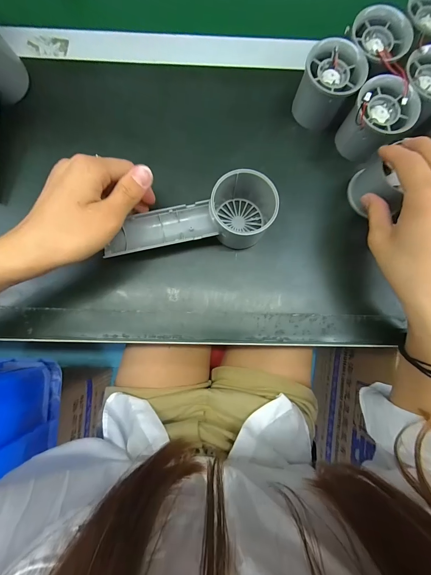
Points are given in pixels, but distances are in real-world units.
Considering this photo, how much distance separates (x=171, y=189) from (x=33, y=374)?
0.440 meters

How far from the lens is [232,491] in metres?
0.242

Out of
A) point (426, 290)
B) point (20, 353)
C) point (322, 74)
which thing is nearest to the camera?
point (426, 290)

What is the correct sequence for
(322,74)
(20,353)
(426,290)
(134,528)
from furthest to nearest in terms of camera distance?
(20,353)
(322,74)
(426,290)
(134,528)

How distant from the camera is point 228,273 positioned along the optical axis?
0.270 metres

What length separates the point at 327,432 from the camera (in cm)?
82.2

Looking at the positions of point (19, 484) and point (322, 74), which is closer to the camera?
point (19, 484)

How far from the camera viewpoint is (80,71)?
0.898 feet

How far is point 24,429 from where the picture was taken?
1.478ft

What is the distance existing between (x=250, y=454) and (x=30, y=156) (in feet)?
1.346

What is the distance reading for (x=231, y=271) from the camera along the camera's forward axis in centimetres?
27.0

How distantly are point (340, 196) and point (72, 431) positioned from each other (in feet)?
2.506

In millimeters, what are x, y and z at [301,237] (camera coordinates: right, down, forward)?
(88, -51, 277)

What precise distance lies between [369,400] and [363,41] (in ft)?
1.204

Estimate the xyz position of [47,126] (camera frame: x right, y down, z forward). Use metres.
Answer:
(-0.168, -0.161, 0.272)

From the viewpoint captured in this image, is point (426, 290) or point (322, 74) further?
point (322, 74)

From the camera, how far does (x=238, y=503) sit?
0.231 m

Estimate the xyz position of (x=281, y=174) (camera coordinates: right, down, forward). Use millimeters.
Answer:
(68, -118, 283)

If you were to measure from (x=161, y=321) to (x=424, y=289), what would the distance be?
21.5cm

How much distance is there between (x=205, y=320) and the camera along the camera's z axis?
26.3cm

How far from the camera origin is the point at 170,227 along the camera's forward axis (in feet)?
0.832

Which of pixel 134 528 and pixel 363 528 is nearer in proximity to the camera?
pixel 134 528

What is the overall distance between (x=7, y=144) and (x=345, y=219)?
349 mm
